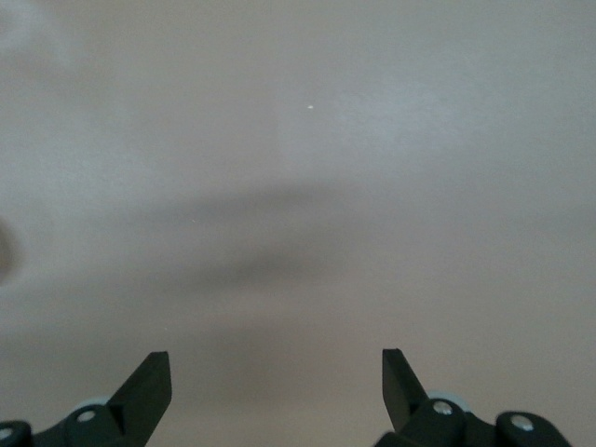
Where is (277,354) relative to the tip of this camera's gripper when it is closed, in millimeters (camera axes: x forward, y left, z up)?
(355, 21, -127)

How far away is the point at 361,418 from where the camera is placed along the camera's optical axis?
1.709 feet

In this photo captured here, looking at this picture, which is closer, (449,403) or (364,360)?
(449,403)

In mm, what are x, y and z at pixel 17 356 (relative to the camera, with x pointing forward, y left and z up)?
(577, 457, -212)

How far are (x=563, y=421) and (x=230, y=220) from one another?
53.0 cm

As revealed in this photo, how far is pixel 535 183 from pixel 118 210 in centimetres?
55.3

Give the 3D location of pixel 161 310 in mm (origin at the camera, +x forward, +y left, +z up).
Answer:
(530, 205, -126)

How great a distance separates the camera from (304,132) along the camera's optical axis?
46.0 centimetres

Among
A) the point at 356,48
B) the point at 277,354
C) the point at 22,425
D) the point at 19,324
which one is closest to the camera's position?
the point at 22,425

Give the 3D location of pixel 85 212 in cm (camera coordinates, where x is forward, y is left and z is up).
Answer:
(51.8, 31.1, 1.8)

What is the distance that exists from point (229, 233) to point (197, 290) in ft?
0.323

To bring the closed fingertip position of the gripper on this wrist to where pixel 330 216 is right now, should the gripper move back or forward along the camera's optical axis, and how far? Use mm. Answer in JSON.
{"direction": "forward", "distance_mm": 310}

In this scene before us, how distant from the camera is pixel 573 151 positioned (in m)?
0.427

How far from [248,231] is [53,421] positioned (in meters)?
0.465

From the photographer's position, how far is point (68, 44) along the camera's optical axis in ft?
1.562

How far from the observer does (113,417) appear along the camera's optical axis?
108 mm

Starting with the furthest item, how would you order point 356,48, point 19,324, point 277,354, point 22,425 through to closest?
1. point 19,324
2. point 277,354
3. point 356,48
4. point 22,425

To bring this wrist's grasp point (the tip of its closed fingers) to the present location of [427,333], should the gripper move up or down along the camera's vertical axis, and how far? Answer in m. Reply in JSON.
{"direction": "down", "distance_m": 0.088}

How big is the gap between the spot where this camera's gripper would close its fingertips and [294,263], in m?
0.329

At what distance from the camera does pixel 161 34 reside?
0.459 m

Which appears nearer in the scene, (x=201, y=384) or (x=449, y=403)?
(x=449, y=403)

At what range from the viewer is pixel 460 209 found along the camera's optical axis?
45.4cm

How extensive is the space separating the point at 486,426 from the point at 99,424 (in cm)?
11.0

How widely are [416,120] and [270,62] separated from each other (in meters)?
0.195

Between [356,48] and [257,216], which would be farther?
[257,216]

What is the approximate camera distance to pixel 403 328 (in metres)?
0.491

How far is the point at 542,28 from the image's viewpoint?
408mm
